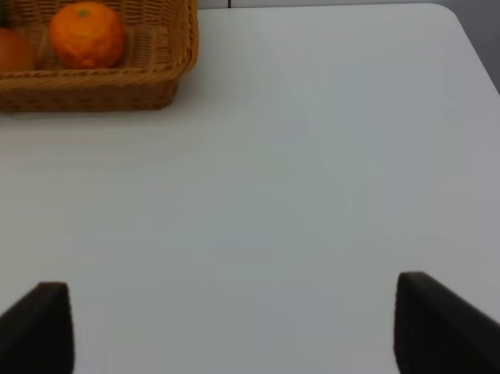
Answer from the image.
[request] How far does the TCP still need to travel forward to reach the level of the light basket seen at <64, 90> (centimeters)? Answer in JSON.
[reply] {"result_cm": 39.8}
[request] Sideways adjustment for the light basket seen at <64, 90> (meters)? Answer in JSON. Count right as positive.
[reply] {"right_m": -0.132}
